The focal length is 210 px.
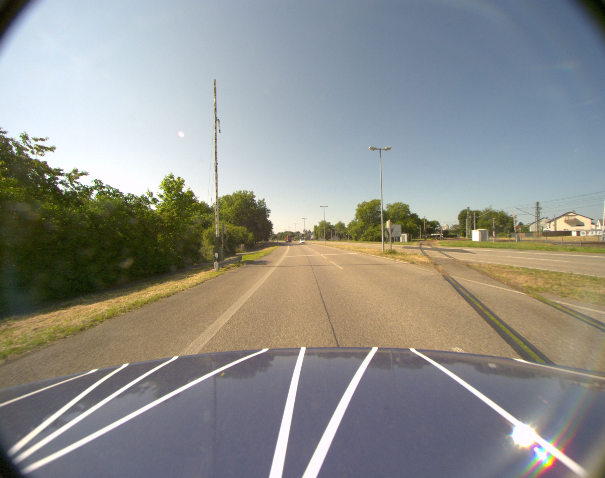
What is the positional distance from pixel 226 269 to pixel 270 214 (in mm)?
54421

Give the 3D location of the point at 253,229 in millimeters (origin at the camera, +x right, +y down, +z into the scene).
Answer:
(-14207, -3460, 59735)

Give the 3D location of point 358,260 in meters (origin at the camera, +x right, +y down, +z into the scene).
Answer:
(4.11, 1.43, 15.88)

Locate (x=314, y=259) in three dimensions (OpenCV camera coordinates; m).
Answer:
(0.89, 1.53, 18.05)

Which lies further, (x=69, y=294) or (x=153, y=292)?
(x=69, y=294)

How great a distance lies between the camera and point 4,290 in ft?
22.3

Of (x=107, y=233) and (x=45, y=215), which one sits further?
(x=107, y=233)

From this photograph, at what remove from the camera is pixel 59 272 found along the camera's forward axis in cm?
791

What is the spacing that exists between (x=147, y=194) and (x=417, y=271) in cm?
1913

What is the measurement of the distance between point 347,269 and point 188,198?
13127mm

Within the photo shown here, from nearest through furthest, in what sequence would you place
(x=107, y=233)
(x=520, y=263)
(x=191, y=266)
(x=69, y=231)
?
(x=69, y=231) < (x=107, y=233) < (x=520, y=263) < (x=191, y=266)

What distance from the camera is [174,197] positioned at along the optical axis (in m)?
16.6

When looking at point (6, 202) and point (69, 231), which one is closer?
point (6, 202)

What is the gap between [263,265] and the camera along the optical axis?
15012 mm

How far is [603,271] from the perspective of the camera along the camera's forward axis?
9.04 metres

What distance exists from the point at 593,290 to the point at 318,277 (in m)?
8.17

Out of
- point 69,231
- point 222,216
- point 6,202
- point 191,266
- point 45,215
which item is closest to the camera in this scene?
point 6,202

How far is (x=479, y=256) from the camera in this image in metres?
16.8

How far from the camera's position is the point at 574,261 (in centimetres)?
1259

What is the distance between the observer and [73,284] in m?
8.61

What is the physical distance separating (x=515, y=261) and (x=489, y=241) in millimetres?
40894

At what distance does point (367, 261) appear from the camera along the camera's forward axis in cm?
1499

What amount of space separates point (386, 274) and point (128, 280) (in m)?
12.9
